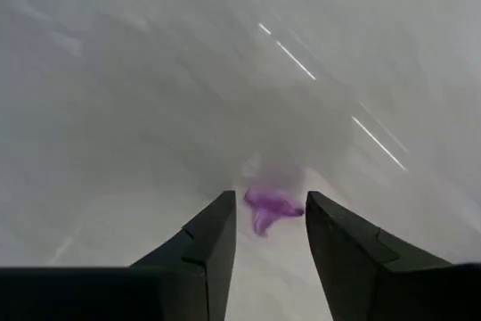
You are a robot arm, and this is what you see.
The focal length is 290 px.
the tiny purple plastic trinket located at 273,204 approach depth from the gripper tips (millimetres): 6
